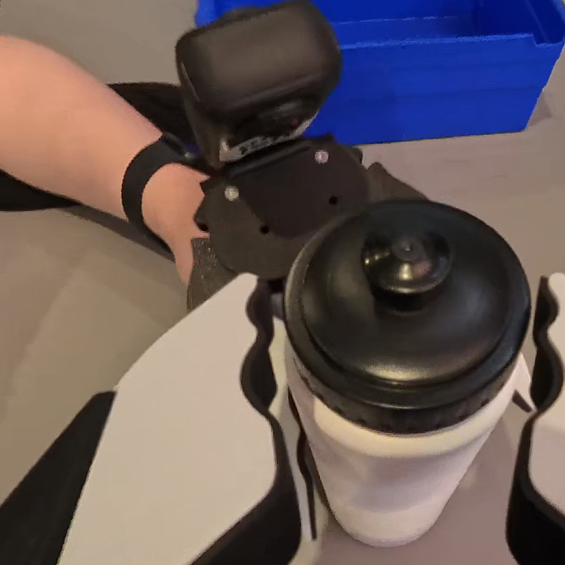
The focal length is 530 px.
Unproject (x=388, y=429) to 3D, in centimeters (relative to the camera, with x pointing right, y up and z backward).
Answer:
(2.8, -3.7, -12.9)

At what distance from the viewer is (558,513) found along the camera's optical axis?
2.40 inches

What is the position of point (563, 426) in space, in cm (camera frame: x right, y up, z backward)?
(4.4, -2.3, -7.3)

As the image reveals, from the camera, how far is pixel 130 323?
39.6 cm

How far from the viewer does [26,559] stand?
0.07m

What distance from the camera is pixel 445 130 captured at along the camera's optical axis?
44.9cm

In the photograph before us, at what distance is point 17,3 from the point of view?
25.29 inches

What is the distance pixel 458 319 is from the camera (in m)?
0.12

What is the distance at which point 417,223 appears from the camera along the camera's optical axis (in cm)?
12.6

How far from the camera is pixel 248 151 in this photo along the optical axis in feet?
0.72

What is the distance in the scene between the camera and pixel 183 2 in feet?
2.03
